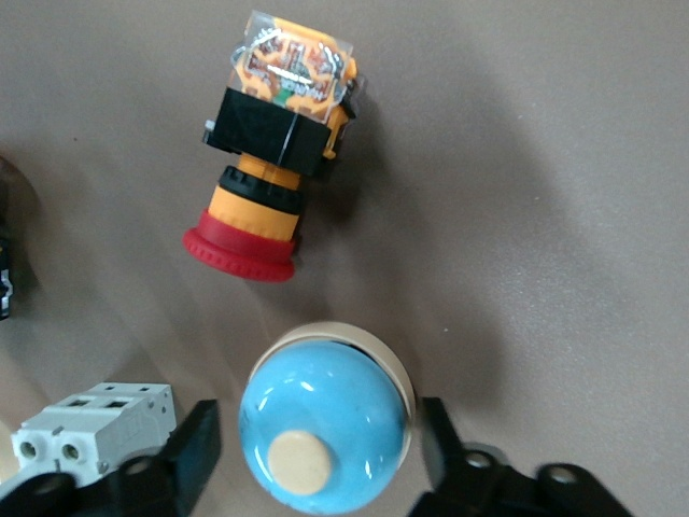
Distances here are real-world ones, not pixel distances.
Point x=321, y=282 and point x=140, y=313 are 8.2 cm apart.
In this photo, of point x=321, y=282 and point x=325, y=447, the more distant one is point x=321, y=282.
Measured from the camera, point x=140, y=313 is 17.7 cm away.
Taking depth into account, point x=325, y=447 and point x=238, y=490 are 8.4 cm apart.
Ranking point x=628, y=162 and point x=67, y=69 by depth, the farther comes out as point x=67, y=69.
